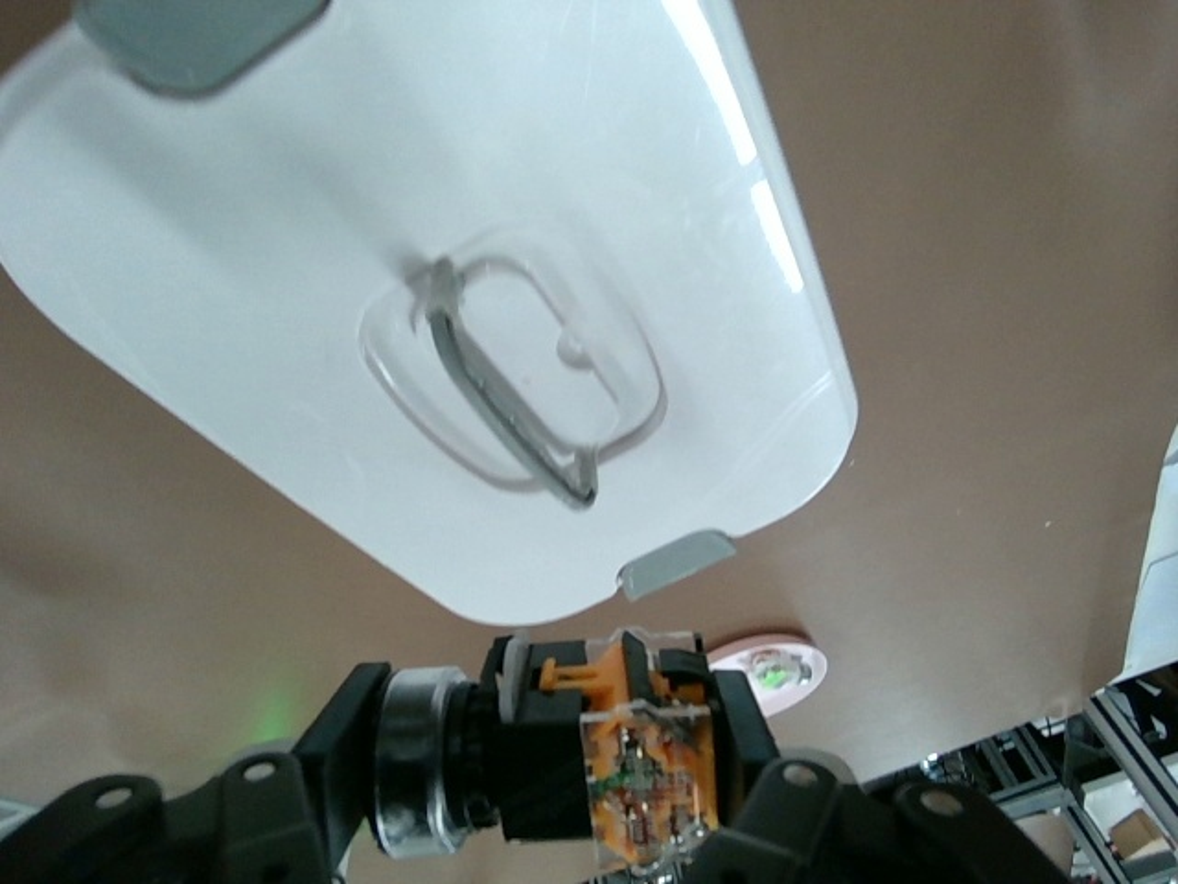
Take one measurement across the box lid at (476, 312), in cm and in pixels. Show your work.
Actual size ≈ 28.4 cm
Edges: (41, 312), (831, 312)
Size in pixels = 831 - 41 = 790 px
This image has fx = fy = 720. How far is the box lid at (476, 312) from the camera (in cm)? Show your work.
Depth = focal length × actual size / size in pixels = 720 × 28.4 / 790 = 25.9 cm
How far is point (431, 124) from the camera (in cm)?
21.0
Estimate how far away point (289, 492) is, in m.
0.30
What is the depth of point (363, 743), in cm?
13.4
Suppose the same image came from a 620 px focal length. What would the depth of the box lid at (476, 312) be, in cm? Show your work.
Depth = focal length × actual size / size in pixels = 620 × 28.4 / 790 = 22.3 cm
